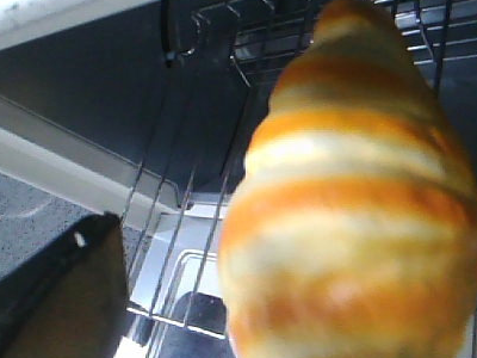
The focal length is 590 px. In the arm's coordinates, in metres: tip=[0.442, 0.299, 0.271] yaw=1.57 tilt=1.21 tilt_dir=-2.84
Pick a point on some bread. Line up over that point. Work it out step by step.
Bread: at (354, 250)
Where the gripper would land: (305, 253)
Offset right in the picture ≈ 0.007 m
Offset up in the picture ≈ 0.000 m
Picture right, in the arm's axes = (cos(yaw), sin(yaw)) = (cos(1.57), sin(1.57)) = (0.001, 1.000)
Picture up, in the arm's axes = (-sin(yaw), cos(yaw)) = (-1.000, 0.001)
Move = offset right × picture right + offset up × picture up = 0.007 × (0.001, 1.000) + 0.000 × (-1.000, 0.001) = (0.000, 0.007) m
Goal = tip + move = (0.442, 0.299) + (0.000, 0.007) = (0.442, 0.306) m
Distance to move = √(0.000² + 0.007²) = 0.007 m
Already lined up (within 0.02 m)? 0.007 < 0.02, so yes
